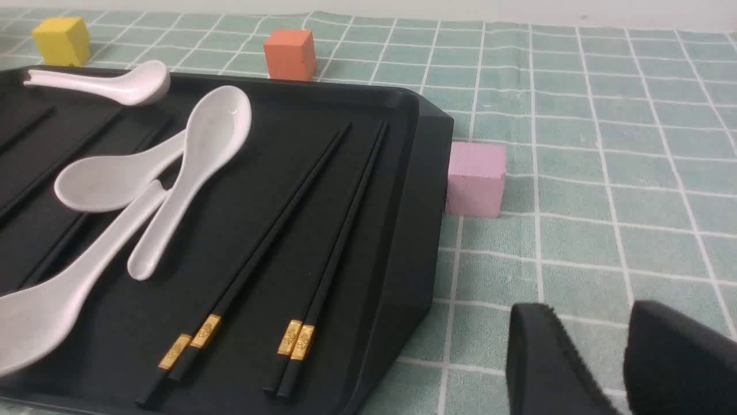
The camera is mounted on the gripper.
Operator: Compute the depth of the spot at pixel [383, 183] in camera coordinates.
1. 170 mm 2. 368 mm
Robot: 2
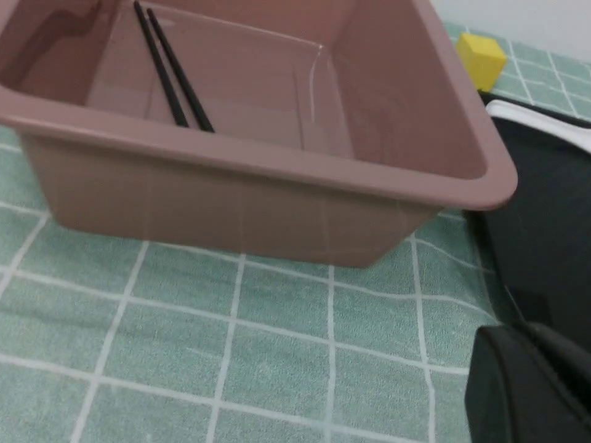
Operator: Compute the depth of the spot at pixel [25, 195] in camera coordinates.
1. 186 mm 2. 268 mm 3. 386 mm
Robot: 2
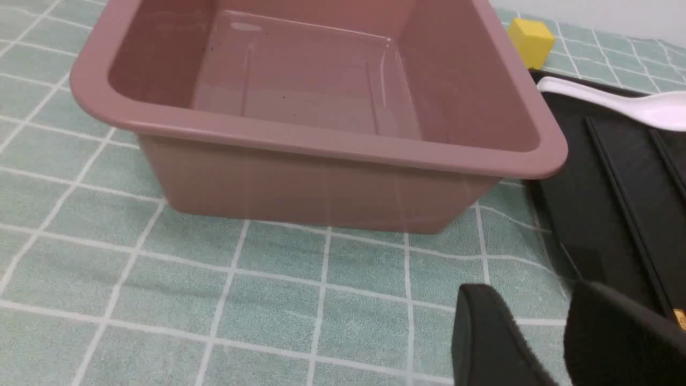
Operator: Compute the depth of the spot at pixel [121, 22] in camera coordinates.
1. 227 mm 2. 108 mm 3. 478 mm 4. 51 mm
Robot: 1
